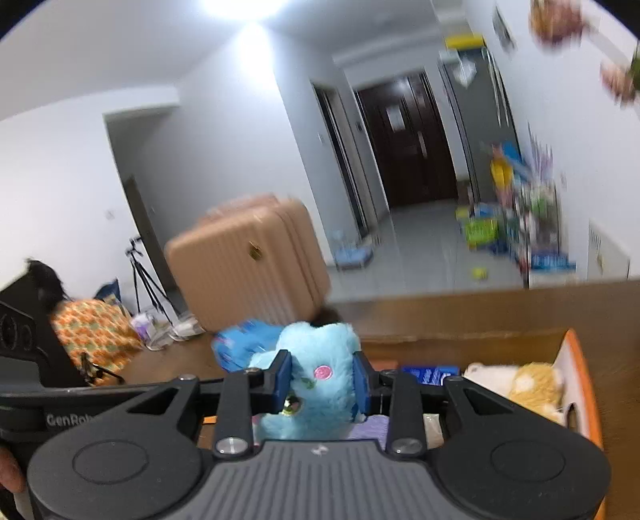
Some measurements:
- Estimate the extra distance from the camera to the yellow-and-white plush at pixel (528, 385) compared with the toy at pixel (320, 359).
A) 7.3 cm B) 15.2 cm
- A
- Length of the straight line joining the toy at pixel (320, 359) and the tan suitcase at pixel (247, 264)?
A) 38.5 cm B) 22.3 cm
- A
- Estimate depth: point (401, 285).
A) 231.6 cm B) 153.9 cm
- A
- Please report the distance between the lens and the tan suitcase at pixel (247, 264).
A) 49.6 cm B) 91.0 cm C) 306.6 cm D) 167.0 cm
- A
